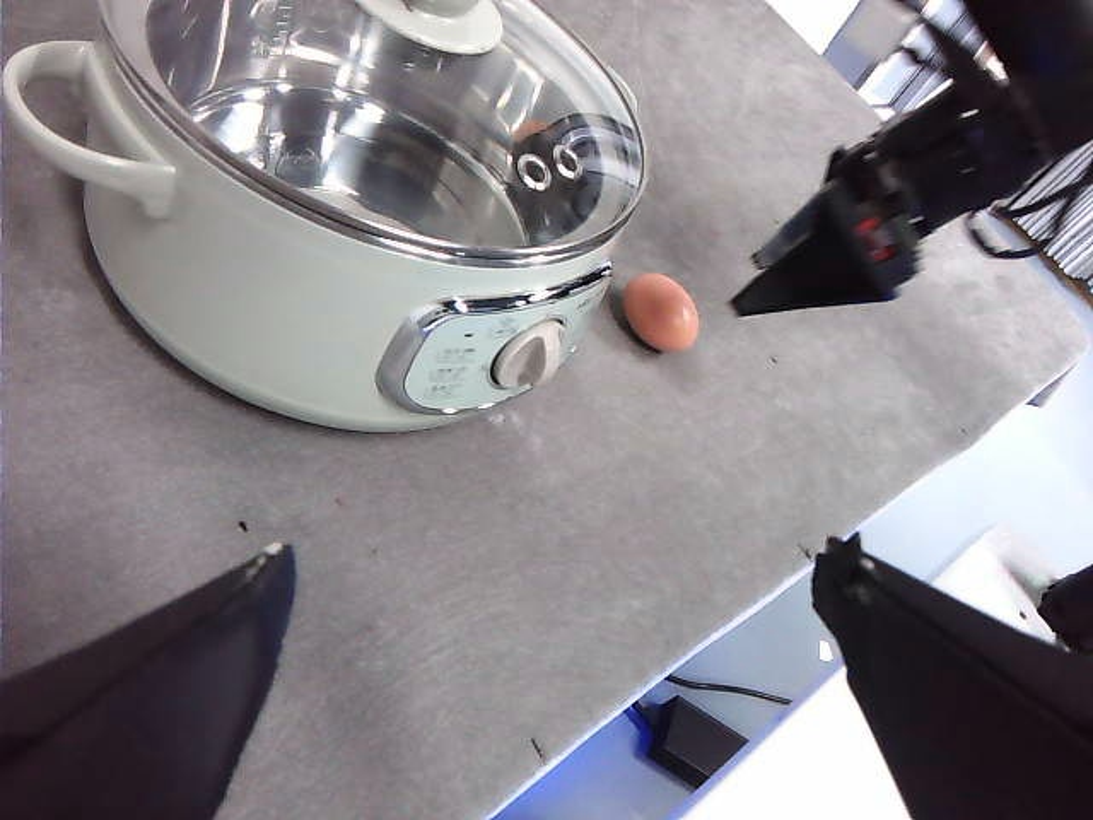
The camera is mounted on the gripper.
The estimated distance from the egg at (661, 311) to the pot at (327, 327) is 26.3 centimetres.
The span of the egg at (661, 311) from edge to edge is 4.3 centimetres.
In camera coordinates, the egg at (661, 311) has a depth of 50.8 centimetres.
